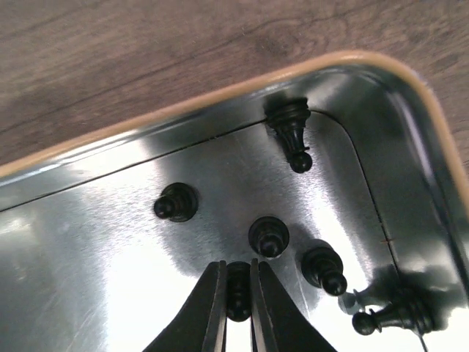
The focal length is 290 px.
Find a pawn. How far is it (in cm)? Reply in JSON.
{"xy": [321, 264], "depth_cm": 10.3}
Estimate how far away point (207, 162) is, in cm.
11.9
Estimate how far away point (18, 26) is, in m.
0.127
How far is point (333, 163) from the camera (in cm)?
11.6
